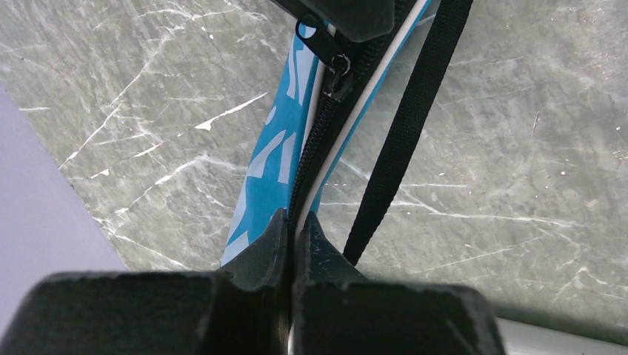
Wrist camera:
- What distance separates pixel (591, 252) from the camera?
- Pixel (591, 252) sits about 26.7 cm away.
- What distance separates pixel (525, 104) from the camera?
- Pixel (525, 104) sits about 24.0 cm away.
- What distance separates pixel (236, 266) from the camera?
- Pixel (236, 266) sits about 8.3 cm away.
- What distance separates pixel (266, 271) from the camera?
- Pixel (266, 271) sits about 7.9 cm away.
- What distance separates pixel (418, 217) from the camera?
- Pixel (418, 217) sits about 30.7 cm away.
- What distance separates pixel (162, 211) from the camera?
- Pixel (162, 211) sits about 42.8 cm away.
